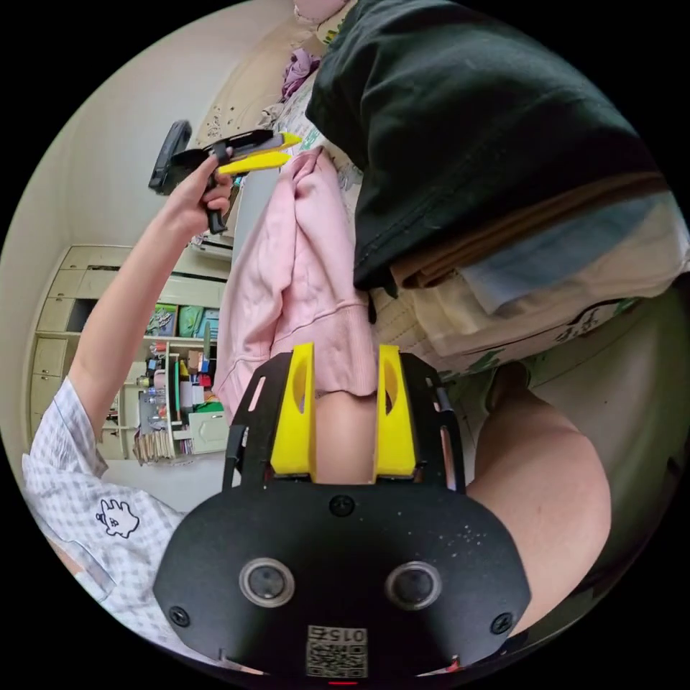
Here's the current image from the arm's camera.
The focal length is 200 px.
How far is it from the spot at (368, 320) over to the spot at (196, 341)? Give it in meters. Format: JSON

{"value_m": 2.525}

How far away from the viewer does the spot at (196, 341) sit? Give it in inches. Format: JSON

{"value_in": 78.5}

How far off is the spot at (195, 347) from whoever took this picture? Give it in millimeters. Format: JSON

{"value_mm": 2001}

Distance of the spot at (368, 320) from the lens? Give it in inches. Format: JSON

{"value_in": 7.2}

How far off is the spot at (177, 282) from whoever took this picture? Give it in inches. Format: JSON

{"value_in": 78.9}

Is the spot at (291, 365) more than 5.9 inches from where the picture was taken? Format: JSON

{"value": false}

